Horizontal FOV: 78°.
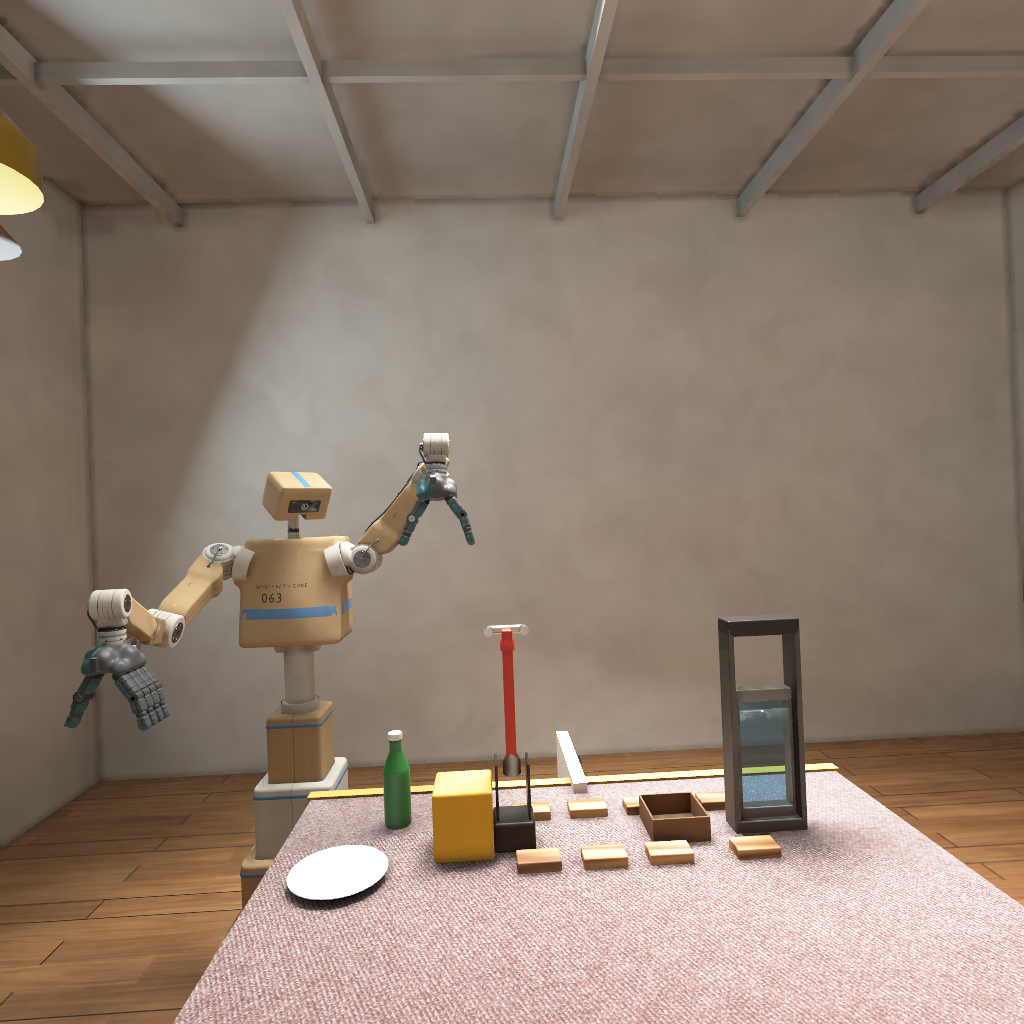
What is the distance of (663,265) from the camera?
4125 mm

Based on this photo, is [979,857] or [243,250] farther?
[243,250]

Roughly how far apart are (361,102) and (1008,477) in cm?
454.2

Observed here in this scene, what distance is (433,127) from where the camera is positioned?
10.904ft

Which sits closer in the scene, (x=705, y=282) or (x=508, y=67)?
(x=508, y=67)

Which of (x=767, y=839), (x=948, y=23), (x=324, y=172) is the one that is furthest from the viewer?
(x=324, y=172)

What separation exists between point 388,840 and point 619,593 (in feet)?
8.92

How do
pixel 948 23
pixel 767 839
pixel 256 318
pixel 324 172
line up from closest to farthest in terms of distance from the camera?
pixel 767 839 < pixel 948 23 < pixel 324 172 < pixel 256 318

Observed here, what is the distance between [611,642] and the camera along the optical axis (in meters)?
4.09

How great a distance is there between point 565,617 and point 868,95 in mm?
3256

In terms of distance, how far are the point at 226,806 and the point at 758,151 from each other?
4782 millimetres

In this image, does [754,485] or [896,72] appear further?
[754,485]

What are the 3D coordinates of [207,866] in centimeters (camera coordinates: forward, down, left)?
(290.1, 162.1, 139.3)

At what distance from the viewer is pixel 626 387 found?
13.475 feet

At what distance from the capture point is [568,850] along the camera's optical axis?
150.3 centimetres

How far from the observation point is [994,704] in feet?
13.75

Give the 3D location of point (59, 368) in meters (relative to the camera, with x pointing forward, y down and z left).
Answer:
(3.716, -0.841, 2.651)

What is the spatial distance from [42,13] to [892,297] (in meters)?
4.71

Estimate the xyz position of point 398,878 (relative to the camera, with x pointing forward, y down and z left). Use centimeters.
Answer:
(141.2, 81.6, 25.3)

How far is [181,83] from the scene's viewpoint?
8.989ft

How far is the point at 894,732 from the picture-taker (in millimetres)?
4160

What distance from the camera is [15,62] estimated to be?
8.438 ft

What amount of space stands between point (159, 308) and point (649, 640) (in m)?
3.75
